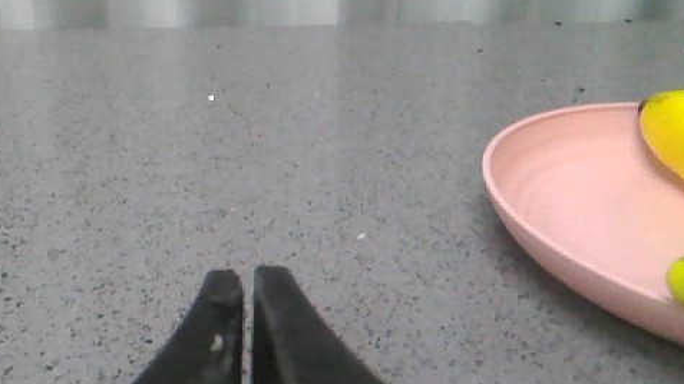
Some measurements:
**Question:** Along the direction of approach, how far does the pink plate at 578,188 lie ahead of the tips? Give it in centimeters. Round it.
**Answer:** 22 centimeters

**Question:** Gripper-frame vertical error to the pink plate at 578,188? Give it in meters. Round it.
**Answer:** Down: 0.07 meters

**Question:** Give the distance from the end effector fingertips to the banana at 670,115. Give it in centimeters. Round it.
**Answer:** 30 centimeters

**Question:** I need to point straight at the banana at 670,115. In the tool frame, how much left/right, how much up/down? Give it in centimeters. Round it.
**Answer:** Right: 20 centimeters, then down: 3 centimeters

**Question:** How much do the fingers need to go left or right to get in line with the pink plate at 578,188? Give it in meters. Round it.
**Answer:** Right: 0.17 meters

